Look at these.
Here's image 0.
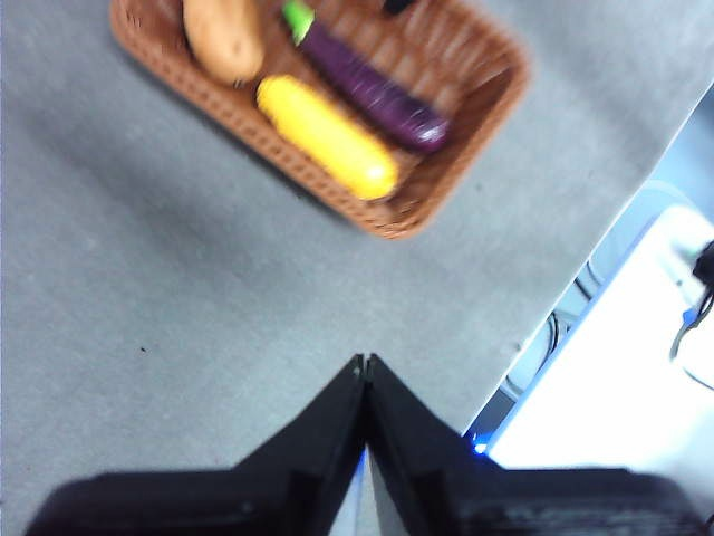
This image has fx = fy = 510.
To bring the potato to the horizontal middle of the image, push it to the right.
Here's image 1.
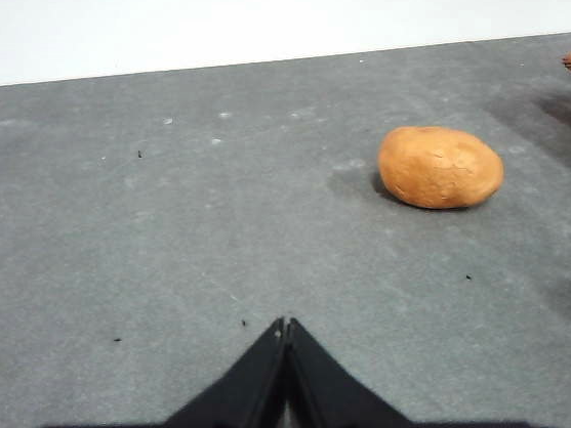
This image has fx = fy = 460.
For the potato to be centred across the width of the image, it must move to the left.
